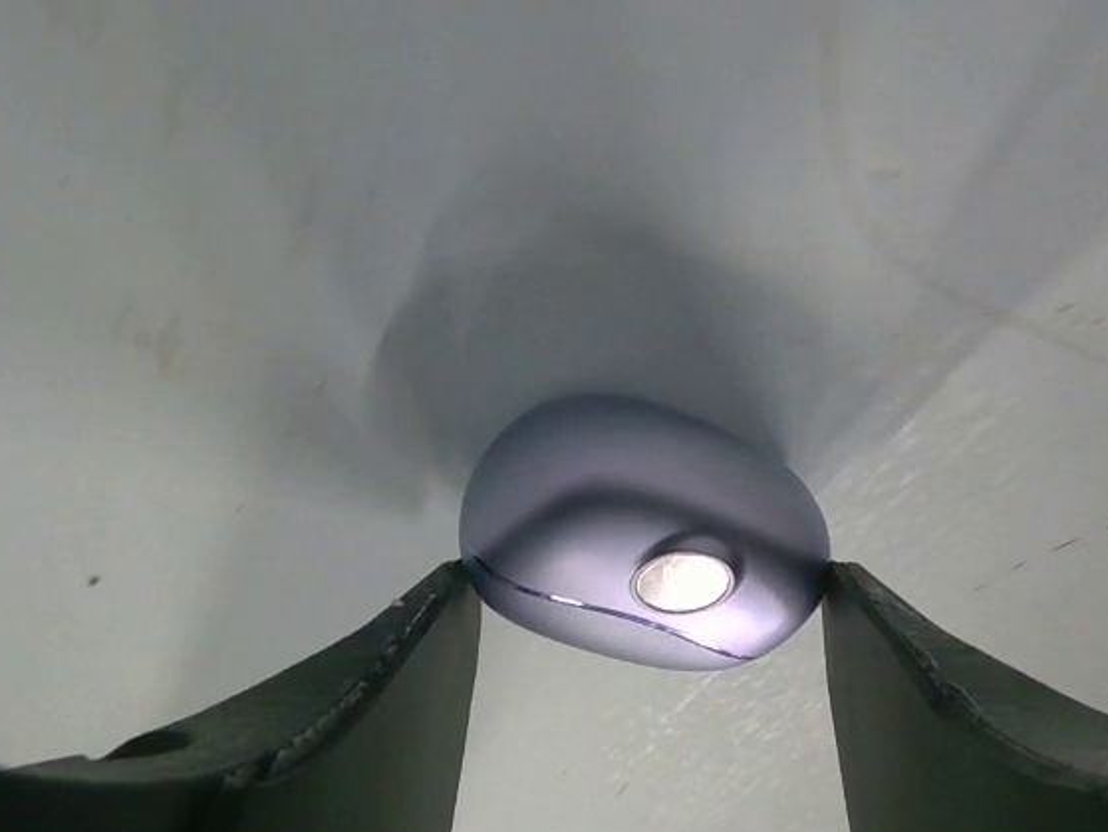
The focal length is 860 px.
Query: depth from camera for the purple charging case
I need it in inches. Reply in plain English.
Result: About 5.3 inches.
Query: How broad is the purple charging case? I need it in inches. Reply in plain English.
Result: Looks like 1.7 inches.
Query: How long is it, the purple charging case? I need it in inches. Reply in plain English.
Result: Probably 2.4 inches.
